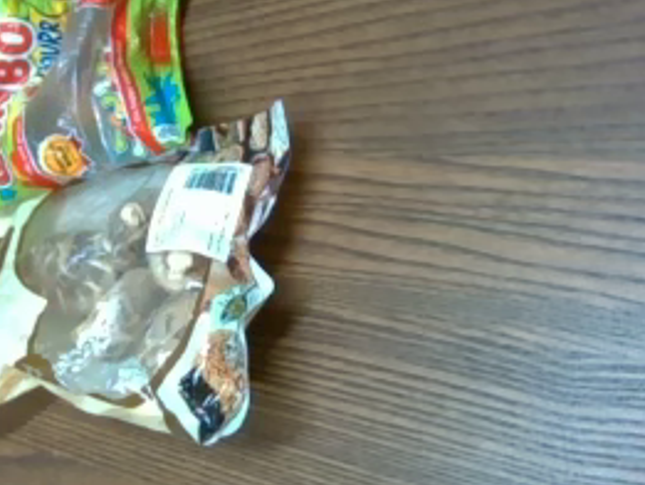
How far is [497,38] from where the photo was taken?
0.35m

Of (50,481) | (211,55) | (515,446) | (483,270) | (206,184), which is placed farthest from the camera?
(211,55)

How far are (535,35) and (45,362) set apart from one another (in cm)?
25.3

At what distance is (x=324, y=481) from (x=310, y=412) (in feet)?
0.09

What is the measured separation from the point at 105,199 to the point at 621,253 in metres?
0.22

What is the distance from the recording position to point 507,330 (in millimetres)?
320

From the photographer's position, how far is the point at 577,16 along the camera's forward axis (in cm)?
34.1

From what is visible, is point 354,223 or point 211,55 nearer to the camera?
point 354,223

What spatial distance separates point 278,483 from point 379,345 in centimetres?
7.2

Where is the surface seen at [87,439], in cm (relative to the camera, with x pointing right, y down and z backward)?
(-11.6, 9.7, -38.1)

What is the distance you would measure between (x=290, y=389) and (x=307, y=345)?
0.067 feet

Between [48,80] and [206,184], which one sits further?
[48,80]

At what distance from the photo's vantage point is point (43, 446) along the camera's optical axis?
15.38 inches

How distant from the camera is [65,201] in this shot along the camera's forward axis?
1.277 ft

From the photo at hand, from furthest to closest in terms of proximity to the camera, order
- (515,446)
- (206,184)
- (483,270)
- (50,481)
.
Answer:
(50,481) → (206,184) → (483,270) → (515,446)

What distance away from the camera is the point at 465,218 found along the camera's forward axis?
337 mm

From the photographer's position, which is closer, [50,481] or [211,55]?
[50,481]

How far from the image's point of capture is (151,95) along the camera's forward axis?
0.39 m

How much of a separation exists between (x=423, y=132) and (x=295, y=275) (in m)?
0.08

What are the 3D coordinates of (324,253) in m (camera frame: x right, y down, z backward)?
(-0.001, 0.005, -0.357)

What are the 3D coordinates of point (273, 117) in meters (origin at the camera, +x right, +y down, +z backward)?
(-0.024, -0.057, -0.367)

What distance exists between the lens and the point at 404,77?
364mm

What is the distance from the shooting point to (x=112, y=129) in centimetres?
39.0
